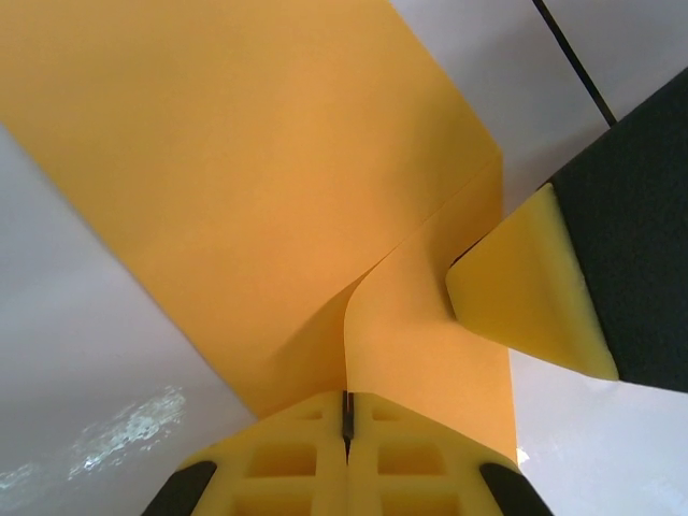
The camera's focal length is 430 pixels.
How far away does the paper at (259, 161) sit from the point where this was shot in metres?
Answer:
0.105 m
Looking at this photo, would you say the point at (295, 105) is nearer to the camera than the point at (626, 230)?
Answer:
no
I'd like the distance from the camera to the point at (127, 474). I need it in metres.
Answer:
0.085 m
